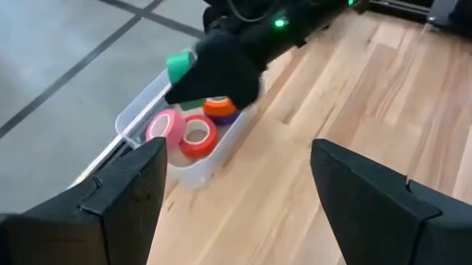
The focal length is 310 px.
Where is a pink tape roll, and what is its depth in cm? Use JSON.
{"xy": [167, 125], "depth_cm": 45.7}
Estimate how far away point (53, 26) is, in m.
2.270
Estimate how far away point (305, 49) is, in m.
0.593
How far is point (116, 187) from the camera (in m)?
0.069
